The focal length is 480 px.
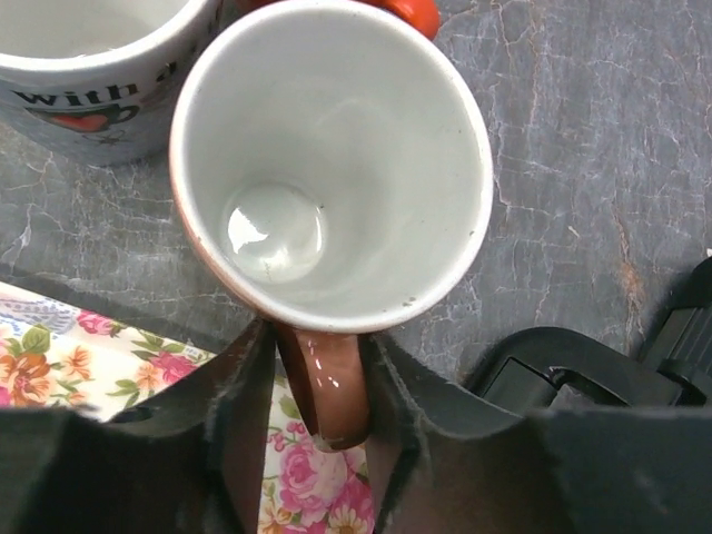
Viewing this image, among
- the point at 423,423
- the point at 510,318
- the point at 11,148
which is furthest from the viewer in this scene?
the point at 510,318

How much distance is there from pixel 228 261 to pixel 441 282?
4.2 centimetres

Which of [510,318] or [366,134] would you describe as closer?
[366,134]

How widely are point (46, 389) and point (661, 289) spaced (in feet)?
0.868

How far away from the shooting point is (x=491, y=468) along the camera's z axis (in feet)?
0.136

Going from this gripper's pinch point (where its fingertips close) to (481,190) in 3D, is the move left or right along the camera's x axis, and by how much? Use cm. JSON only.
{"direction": "right", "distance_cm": 3.8}

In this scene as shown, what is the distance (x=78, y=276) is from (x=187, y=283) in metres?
0.036

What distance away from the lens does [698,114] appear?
0.866 ft

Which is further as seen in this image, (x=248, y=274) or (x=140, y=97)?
(x=248, y=274)

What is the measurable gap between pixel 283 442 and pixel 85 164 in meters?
0.117

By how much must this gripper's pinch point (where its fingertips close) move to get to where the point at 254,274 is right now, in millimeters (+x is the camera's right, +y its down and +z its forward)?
(-22, -15, 11)

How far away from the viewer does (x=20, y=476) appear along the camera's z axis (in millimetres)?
30

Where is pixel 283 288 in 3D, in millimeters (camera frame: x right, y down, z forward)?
(-24, 7, 155)

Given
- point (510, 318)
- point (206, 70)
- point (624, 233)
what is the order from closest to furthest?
point (206, 70), point (510, 318), point (624, 233)

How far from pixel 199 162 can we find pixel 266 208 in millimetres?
59

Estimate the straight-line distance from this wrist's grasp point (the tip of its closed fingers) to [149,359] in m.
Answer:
0.057

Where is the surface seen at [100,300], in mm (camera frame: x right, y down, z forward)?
(-86, 11, 156)

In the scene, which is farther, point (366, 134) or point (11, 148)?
point (11, 148)

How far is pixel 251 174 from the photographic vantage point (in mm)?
149

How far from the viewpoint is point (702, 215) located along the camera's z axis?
0.257m

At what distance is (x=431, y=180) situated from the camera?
0.115 meters

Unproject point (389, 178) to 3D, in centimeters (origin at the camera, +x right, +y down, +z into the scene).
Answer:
(0.9, -2.4, 12.9)

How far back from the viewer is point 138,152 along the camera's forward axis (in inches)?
5.52

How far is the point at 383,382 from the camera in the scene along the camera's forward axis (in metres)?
0.094

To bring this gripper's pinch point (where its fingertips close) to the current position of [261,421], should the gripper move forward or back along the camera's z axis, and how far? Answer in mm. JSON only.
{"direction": "back", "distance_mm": 43}

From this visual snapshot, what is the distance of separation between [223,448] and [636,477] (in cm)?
4.6

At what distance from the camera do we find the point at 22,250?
15.0 centimetres
